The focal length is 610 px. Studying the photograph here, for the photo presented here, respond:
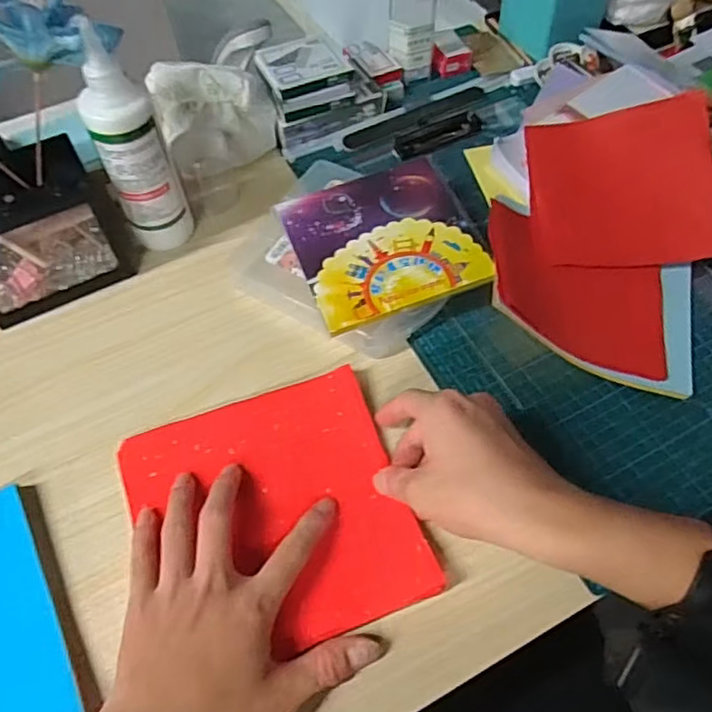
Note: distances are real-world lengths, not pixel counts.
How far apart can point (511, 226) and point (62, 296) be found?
0.39 metres

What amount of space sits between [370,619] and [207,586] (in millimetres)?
101

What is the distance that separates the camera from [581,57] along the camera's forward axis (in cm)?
66.1

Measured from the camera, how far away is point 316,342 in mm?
496

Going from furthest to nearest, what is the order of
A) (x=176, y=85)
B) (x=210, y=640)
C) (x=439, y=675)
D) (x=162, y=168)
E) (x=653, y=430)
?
(x=176, y=85) → (x=162, y=168) → (x=653, y=430) → (x=439, y=675) → (x=210, y=640)

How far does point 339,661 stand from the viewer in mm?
356

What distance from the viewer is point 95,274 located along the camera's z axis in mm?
529

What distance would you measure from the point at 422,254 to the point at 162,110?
0.969ft

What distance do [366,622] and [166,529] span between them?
13.8cm

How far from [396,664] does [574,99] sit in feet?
1.74

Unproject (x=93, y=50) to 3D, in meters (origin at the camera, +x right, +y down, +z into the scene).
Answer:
(-0.181, -0.211, 0.425)

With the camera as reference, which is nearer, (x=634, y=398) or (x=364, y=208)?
(x=634, y=398)

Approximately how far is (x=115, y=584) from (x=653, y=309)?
44.8 cm

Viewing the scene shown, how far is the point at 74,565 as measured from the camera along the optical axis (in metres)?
0.41

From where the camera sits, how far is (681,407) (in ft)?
1.48

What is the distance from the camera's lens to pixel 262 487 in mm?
428

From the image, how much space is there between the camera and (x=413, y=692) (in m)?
0.37

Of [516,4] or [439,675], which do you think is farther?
[516,4]

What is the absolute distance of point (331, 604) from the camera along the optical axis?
38.2 cm

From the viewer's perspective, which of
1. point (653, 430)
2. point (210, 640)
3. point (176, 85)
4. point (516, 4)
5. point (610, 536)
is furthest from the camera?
point (516, 4)

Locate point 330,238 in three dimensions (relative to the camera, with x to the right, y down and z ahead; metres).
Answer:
(-0.021, -0.095, 0.498)

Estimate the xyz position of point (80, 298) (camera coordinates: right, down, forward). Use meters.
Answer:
(-0.236, -0.049, 0.526)

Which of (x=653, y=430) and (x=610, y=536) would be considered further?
(x=653, y=430)
